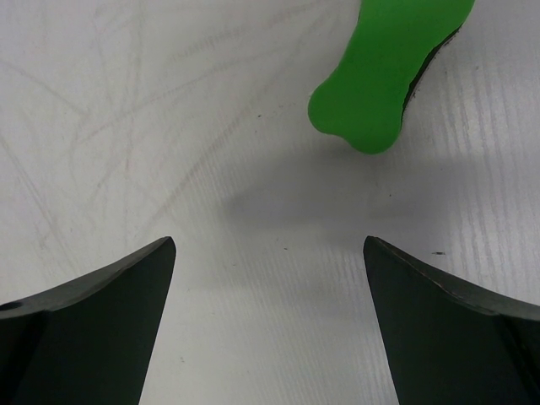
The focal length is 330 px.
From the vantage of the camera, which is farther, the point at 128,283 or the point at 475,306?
the point at 128,283

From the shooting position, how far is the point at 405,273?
0.342 feet

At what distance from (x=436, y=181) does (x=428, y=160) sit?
0.010m

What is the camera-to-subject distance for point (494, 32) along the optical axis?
12.8cm

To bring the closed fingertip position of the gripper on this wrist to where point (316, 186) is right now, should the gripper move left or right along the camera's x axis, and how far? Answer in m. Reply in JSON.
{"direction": "right", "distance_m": 0.025}

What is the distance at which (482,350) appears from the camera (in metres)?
0.067

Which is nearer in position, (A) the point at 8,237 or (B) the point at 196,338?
(B) the point at 196,338

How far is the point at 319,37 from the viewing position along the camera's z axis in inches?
5.98

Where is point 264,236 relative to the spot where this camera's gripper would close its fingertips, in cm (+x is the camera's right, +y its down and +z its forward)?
(-0.2, -0.1, 3.8)

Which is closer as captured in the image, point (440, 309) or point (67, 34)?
point (440, 309)

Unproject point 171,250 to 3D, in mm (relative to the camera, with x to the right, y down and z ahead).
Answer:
(-45, 19, 148)

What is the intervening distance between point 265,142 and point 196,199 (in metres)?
0.057

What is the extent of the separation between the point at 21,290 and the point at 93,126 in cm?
18.3

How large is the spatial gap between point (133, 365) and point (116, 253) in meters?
0.145

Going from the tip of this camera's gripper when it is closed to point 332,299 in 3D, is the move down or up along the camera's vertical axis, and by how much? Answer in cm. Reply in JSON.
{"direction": "down", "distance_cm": 3.4}

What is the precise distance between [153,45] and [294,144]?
9.9cm

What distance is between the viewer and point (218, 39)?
169mm

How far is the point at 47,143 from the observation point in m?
0.233

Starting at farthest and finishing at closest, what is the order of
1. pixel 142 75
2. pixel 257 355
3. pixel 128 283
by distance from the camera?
pixel 257 355 > pixel 142 75 > pixel 128 283

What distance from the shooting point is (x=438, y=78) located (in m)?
0.139

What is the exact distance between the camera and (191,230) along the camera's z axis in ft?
0.673

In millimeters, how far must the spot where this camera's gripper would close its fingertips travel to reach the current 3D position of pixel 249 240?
44

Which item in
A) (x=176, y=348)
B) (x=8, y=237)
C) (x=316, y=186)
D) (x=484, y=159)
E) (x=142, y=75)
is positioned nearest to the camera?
(x=484, y=159)

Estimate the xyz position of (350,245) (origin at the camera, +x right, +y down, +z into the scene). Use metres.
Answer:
(0.041, 0.020, 0.171)

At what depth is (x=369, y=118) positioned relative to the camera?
13.7 centimetres

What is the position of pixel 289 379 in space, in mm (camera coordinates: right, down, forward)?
(12, 109, 207)
